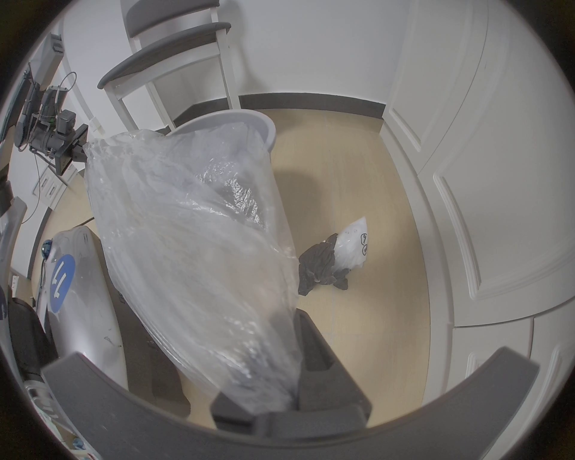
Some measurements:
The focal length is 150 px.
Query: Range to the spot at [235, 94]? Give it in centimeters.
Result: Estimated at 35.6 cm.
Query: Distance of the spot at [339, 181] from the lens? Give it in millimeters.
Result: I'd estimate 454 mm.
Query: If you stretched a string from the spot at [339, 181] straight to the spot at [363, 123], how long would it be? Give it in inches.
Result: 20.1 in or so.
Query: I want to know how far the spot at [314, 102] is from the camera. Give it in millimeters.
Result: Approximately 690 mm.
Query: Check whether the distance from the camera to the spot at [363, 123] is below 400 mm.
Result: No.
